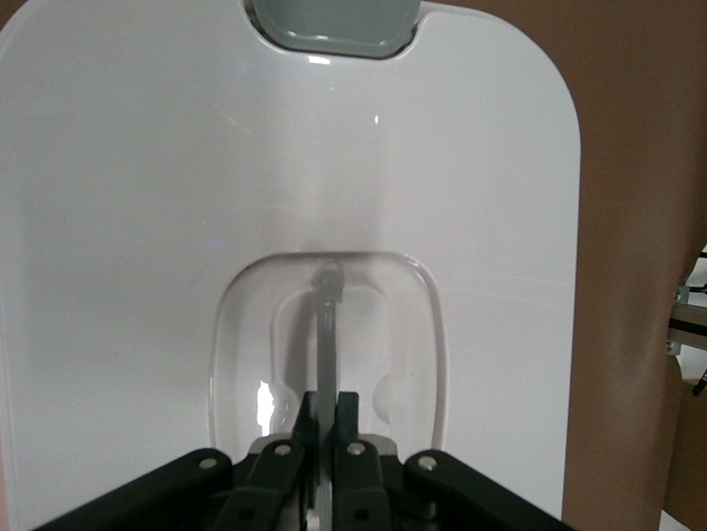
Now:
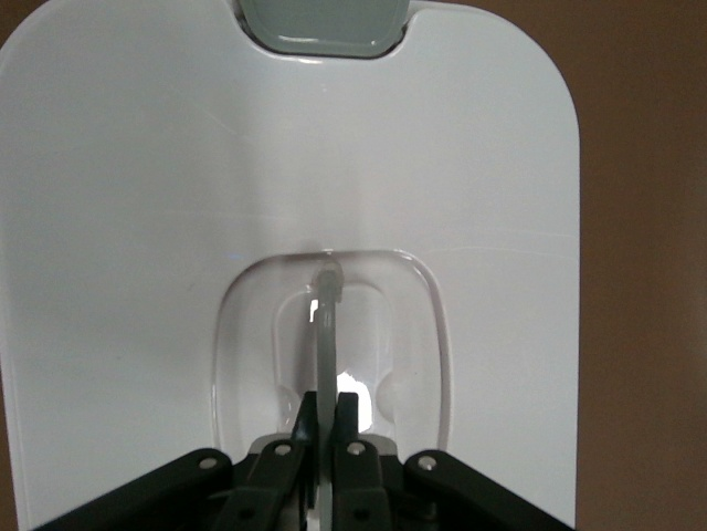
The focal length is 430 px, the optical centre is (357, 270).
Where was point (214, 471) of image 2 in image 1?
on the gripper
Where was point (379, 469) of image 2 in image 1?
on the gripper
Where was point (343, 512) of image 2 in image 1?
on the gripper
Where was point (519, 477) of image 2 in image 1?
hidden
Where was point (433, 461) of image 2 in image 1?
on the gripper
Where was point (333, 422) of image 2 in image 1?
on the gripper
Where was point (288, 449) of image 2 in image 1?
on the gripper
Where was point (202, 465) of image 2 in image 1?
on the gripper
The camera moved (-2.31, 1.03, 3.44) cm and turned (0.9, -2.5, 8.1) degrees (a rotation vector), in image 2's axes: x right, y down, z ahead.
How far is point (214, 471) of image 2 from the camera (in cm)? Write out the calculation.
In image 1: it moves with the camera, so can't triangulate
Depth: about 10.8 cm
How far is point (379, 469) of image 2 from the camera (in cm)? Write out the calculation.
In image 1: it moves with the camera, so can't triangulate
Depth: about 10.9 cm
